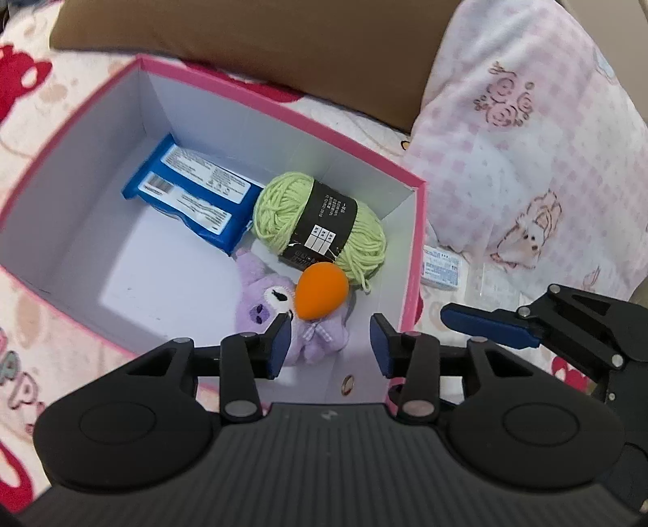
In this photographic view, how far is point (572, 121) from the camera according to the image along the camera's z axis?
0.848 feet

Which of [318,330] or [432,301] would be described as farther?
[432,301]

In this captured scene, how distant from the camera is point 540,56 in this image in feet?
0.72

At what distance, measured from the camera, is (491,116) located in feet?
0.93

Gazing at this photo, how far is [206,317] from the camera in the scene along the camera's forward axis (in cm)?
23.8

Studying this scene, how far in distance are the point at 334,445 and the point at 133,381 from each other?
5.3 centimetres

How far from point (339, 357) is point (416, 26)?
36.3 centimetres

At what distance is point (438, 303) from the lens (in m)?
0.35

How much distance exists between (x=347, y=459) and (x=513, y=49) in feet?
1.22

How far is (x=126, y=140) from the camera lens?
0.24 metres

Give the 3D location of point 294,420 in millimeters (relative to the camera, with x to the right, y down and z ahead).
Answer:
(-7, 36, 57)

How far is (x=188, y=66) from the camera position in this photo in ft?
1.03

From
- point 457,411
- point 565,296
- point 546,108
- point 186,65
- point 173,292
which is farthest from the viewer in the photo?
point 186,65

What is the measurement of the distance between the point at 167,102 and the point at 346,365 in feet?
0.94

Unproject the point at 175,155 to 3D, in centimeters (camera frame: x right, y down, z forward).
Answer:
(-14.6, -9.2, 25.7)

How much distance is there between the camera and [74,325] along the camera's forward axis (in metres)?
0.18

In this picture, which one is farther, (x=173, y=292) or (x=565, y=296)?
(x=173, y=292)

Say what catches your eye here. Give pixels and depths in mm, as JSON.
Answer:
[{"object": "purple plush toy", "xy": [254, 294], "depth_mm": 232}, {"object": "orange sponge", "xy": [321, 293], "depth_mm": 228}, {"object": "pink box", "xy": [284, 118], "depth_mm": 227}, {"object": "blue packet", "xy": [190, 195], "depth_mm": 252}]
